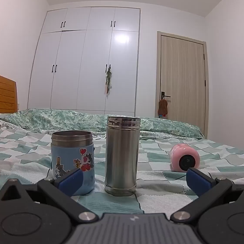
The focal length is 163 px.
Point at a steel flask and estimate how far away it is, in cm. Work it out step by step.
Location: (122, 155)
Edge pixels: (105, 155), (137, 157)
Apparent size = √((137 − 105)² + (157 − 155)²) = 32 px
Physical size ≈ 6.1 cm
Distance = focal length × physical size ÷ apparent size = 163 × 6.1 ÷ 32 = 31.1 cm
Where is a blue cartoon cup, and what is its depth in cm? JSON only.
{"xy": [72, 153], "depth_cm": 25.8}
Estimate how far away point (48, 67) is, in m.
2.22
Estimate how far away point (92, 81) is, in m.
2.32
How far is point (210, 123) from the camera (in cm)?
254.4
